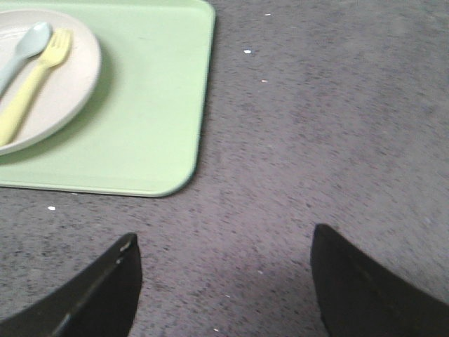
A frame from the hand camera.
### Is it true that the part of the tray at pixel (130, 144) is anywhere but the left half of the image?
A) yes B) no
B

### Which image half, left or right, should the arm drop a lid in so it shares a side with the fork at pixel (57, 50)?
A) left B) right
A

